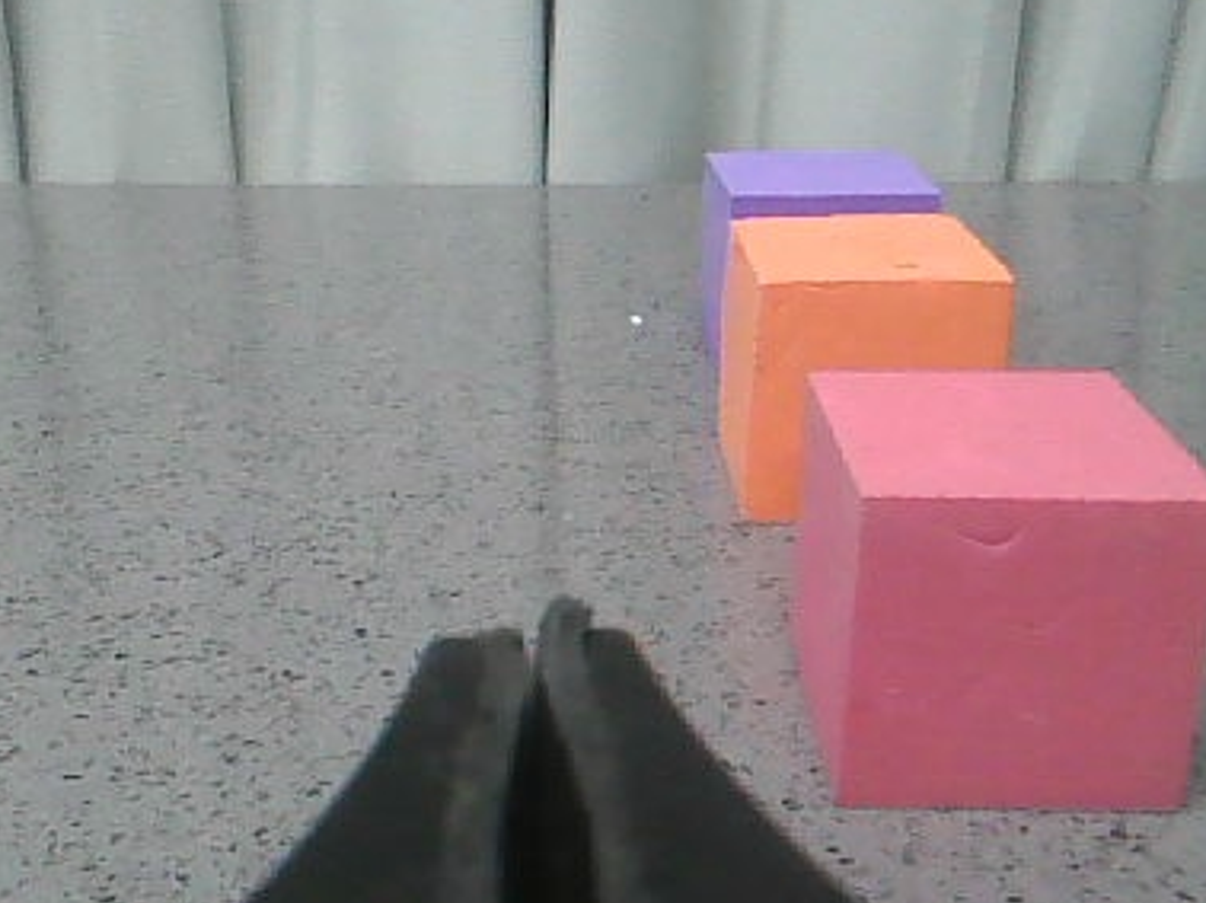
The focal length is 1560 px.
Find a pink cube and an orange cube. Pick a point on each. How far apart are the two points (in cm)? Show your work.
Pink cube: at (1009, 531), depth ≈ 25.4 cm
Orange cube: at (837, 291), depth ≈ 36.0 cm
Offset across the image ≈ 4.5 cm
Depth offset = 36.0 − 25.4 = 10.6 cm
Straight-line distance = √(offset across the image² + depth offset²) = √(4.5² + 10.6²) = 11.5 cm
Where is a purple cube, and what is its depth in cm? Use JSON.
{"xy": [748, 180], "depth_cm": 46.8}
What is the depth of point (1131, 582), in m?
0.256
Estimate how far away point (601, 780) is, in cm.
9.4
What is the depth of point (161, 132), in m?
0.717
